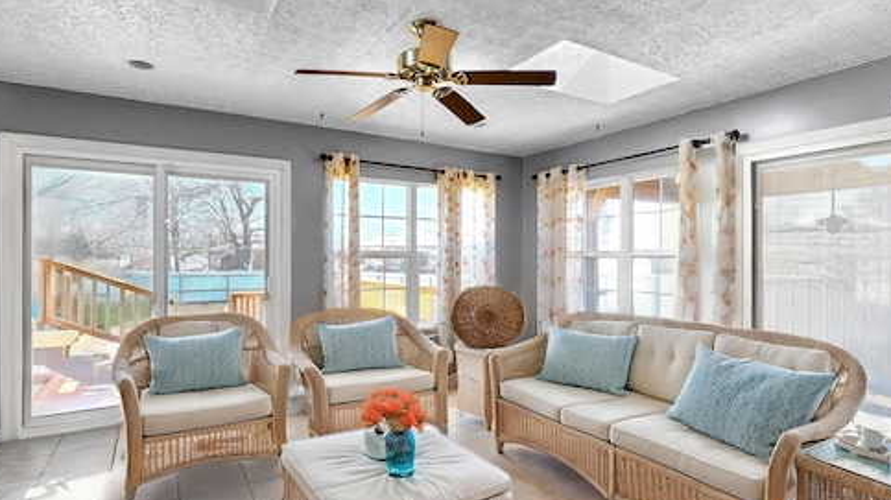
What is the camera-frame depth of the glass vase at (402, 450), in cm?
202.0
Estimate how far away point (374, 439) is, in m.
2.178
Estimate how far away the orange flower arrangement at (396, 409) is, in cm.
204.1
